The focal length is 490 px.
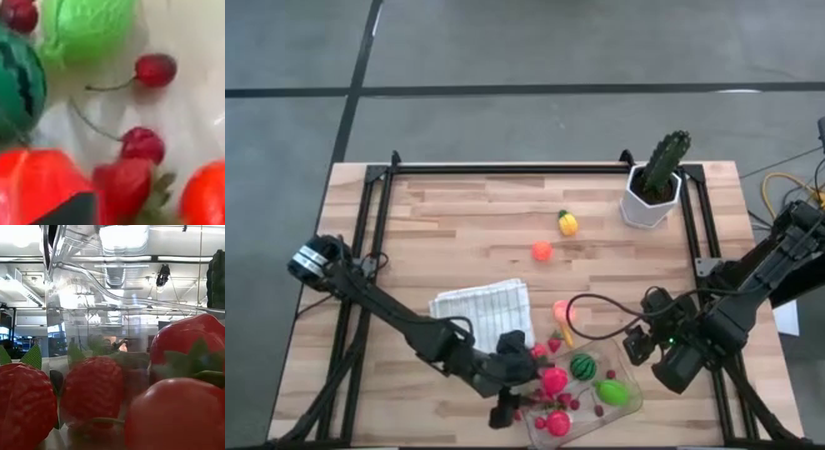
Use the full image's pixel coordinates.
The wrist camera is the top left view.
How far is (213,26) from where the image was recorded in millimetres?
342

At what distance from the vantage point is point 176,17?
1.115 ft

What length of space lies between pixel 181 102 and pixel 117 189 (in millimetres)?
92

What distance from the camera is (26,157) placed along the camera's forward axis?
20.1 cm

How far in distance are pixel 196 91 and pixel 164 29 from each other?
0.052m

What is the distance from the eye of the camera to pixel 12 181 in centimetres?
19.2

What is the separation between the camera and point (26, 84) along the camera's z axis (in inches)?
8.79

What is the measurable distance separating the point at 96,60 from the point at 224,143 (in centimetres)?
9.0

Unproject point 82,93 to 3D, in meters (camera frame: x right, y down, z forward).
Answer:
(-0.016, -0.011, 0.291)

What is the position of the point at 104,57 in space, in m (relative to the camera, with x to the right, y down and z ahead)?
(-0.004, -0.031, 0.284)

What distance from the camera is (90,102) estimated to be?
288 millimetres

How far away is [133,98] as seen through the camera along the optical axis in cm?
29.6

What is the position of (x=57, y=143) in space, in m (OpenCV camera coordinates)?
(-0.029, 0.017, 0.270)

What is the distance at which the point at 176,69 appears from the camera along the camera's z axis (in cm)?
29.4

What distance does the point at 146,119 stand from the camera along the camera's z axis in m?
0.289
